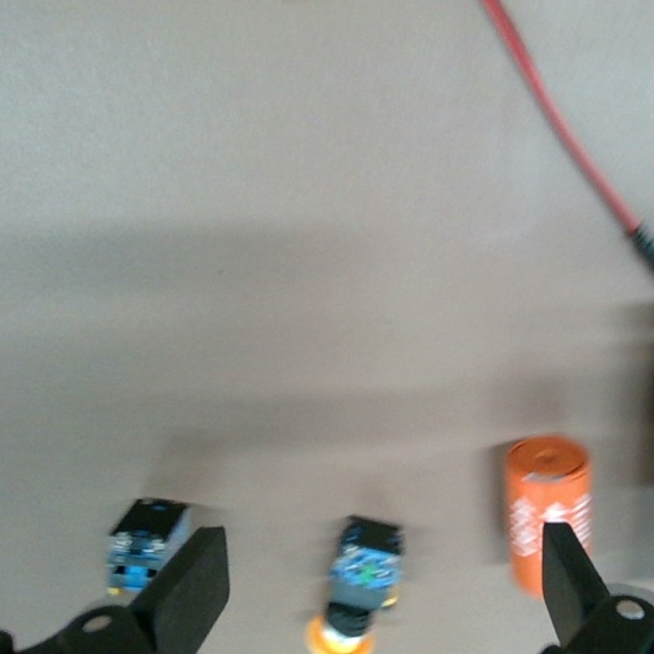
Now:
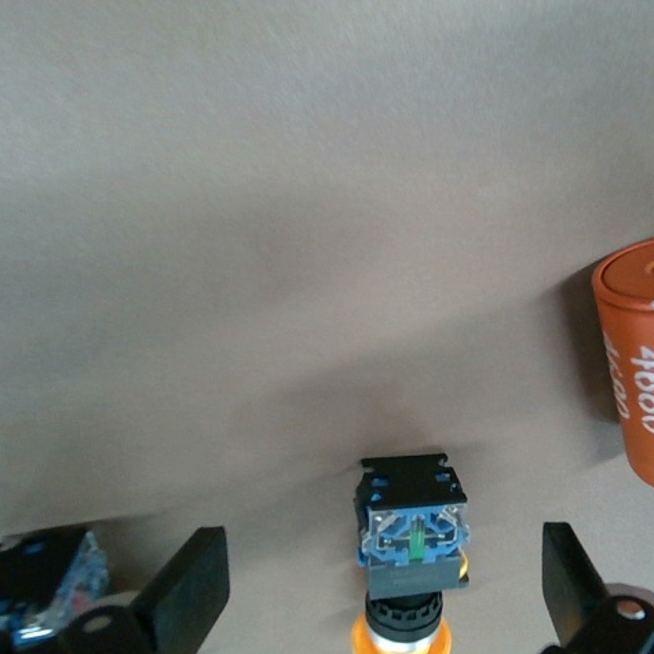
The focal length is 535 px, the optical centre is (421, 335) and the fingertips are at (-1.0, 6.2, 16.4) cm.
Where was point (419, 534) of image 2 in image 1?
[371, 567]
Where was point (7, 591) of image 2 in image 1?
[146, 526]
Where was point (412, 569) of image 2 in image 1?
[360, 588]
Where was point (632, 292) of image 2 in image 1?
[522, 466]
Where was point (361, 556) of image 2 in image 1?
[332, 573]
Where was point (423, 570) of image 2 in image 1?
[366, 591]
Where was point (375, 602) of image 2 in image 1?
[331, 604]
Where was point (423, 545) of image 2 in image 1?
[371, 576]
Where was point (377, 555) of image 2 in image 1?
[343, 572]
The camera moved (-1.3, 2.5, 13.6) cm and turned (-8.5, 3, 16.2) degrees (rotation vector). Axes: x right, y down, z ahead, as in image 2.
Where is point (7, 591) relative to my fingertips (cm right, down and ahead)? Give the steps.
In image 1: (146, 526)
Lens distortion: small
Corrected for the turn = (146, 526) rotated by (8.5, -3, -16.2) degrees = (177, 515)
Disparity in x = 177 - 7 = 170 px
Pixels from centre = 177 - 421 = -244 px
Depth = (focal length * move right - pixels from centre * move ahead) / disparity = (535 * (-1.3) - (-244) * 13.6) / 170 = (-695.5 - (-3318.4)) / 170 = 2622.9 / 170 = 15.4 cm
Right of the camera = (x - centre x) * depth / focal length = (7 - 421) * 15.4 / 535 = -11.9 cm
Down from the camera = (y - centre y) * depth / focal length = (591 - 335) * 15.4 / 535 = 7.4 cm
Offset = (right, down, depth) - fingertips = (-11.9, 7.4, 15.4) - (-1.0, 6.2, 16.4) = (-10.9, 1.2, -1.0) cm
Between the fingers? no
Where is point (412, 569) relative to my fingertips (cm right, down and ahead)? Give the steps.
In image 1: (360, 588)
Lens distortion: small
Corrected for the turn = (360, 588) rotated by (8.5, -3, -16.2) degrees = (395, 509)
Disparity in y = 509 - 569 = -60 px
Pixels from centre = 509 - 335 = 174 px
Depth = (focal length * move down - pixels from centre * move ahead) / disparity = (535 * 2.5 - 174 * 13.6) / (-60) = (1337.5 - 2366.4) / (-60) = -1028.9 / (-60) = 17.1 cm
Right of the camera = (x - centre x) * depth / focal length = (412 - 421) * 17.1 / 535 = -0.3 cm
Down from the camera = (y - centre y) * depth / focal length = (569 - 335) * 17.1 / 535 = 7.5 cm
Offset = (right, down, depth) - fingertips = (-0.3, 7.5, 17.1) - (-1.0, 6.2, 16.4) = (0.7, 1.3, 0.7) cm
Between the fingers? maybe
